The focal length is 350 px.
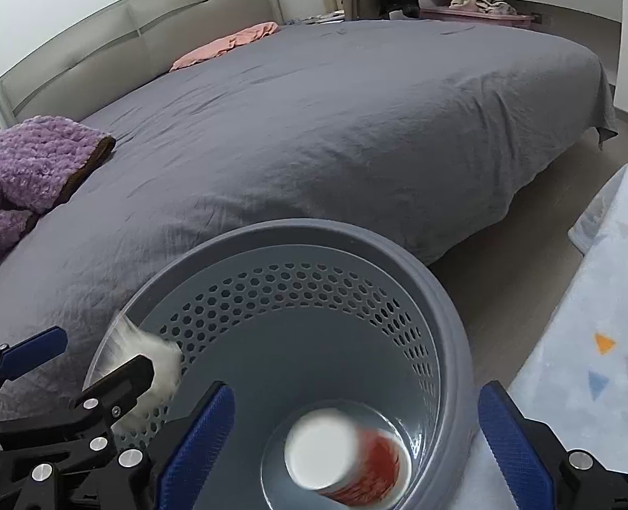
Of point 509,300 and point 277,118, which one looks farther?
point 509,300

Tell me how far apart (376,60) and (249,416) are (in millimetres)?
643

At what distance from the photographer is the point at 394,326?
0.255 meters

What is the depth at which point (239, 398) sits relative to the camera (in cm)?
35.6

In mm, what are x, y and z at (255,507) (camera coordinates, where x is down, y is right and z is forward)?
(284, -77, 318)

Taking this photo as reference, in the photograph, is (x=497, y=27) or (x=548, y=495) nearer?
(x=548, y=495)

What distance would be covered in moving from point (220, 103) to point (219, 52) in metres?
1.405

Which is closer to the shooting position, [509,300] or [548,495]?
[548,495]

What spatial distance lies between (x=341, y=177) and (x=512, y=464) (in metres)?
0.352

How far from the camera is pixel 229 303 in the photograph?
1.026 feet

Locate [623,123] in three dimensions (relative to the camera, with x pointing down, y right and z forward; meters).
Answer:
(-0.806, 1.606, 1.212)

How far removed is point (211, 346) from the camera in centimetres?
31.9

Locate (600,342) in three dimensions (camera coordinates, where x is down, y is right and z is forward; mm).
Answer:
(47, 170, 151)

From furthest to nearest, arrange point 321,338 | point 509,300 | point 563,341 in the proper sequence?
point 509,300 → point 321,338 → point 563,341

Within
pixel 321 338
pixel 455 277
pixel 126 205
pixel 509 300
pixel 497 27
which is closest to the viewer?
pixel 321 338

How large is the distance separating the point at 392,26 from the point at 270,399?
1.232 meters

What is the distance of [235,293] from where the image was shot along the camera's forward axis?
31.0cm

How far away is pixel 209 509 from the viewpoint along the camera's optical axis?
0.261 m

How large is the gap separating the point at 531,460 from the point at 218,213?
333 millimetres

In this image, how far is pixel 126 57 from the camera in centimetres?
162.7

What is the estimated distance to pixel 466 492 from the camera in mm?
121

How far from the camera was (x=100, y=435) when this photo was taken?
98 mm

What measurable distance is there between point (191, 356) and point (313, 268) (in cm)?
14.6
